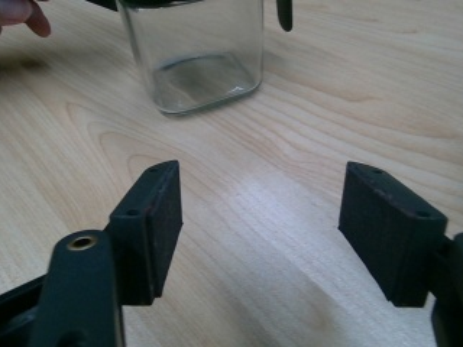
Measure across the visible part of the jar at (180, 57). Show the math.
Real size ≈ 7.1 cm
Opposite edges: (135, 57), (262, 57)
Size in pixels = 262 - 135 = 127 px
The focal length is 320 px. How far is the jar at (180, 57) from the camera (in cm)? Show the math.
Distance = focal length * real size / size in pixels = 320 * 7.1 / 127 = 17.9 cm
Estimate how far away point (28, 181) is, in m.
0.166
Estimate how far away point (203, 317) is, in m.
0.116
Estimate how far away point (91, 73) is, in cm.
23.3
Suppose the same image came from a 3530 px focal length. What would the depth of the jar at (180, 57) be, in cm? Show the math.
Distance = focal length * real size / size in pixels = 3530 * 7.1 / 127 = 197.3 cm
